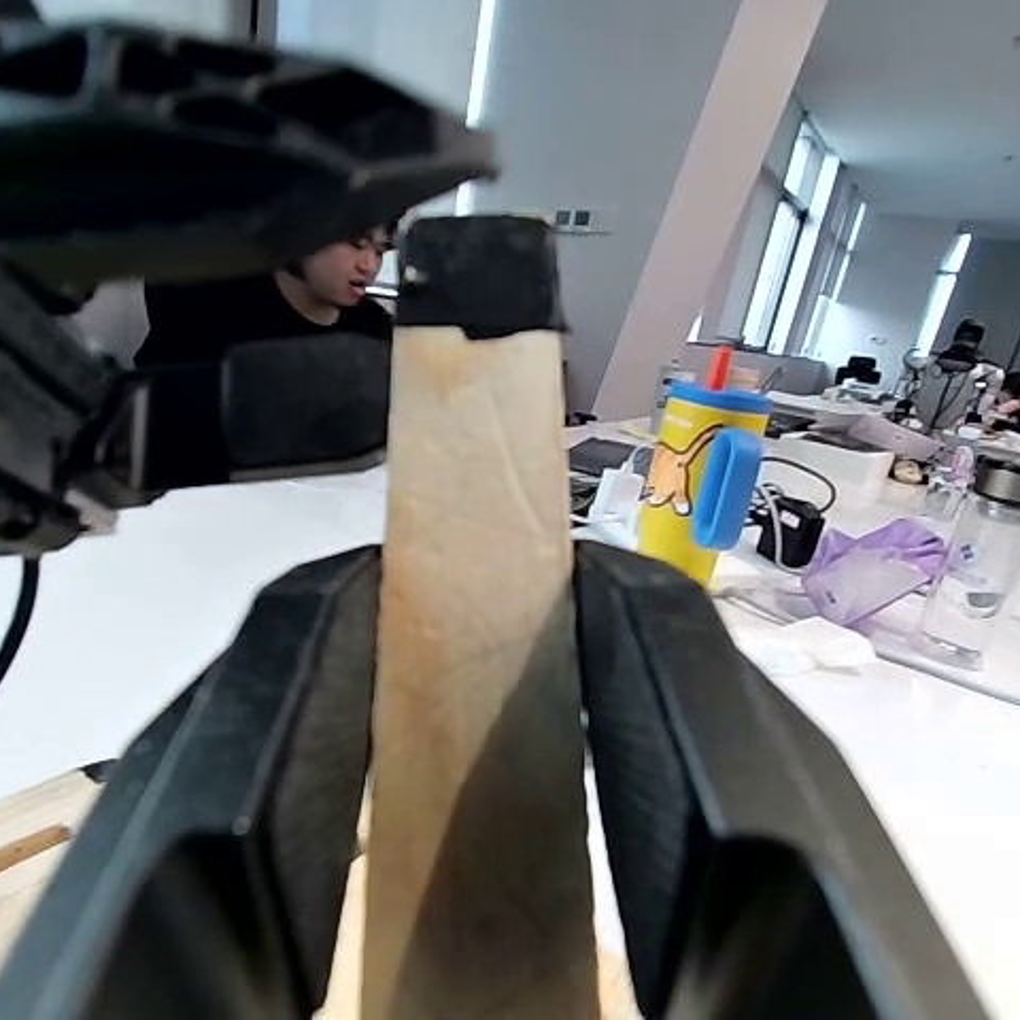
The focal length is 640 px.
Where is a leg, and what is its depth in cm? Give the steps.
Position in the image: (472, 640)
Endpoints: (379, 618), (574, 618)
Apparent size = 574 − 379 = 195 px
Actual size ≈ 2.6 cm
Distance = focal length × actual size ÷ apparent size = 640 × 2.6 ÷ 195 = 8.5 cm
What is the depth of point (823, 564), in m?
0.636
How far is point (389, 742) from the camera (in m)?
0.083
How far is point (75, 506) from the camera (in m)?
0.132
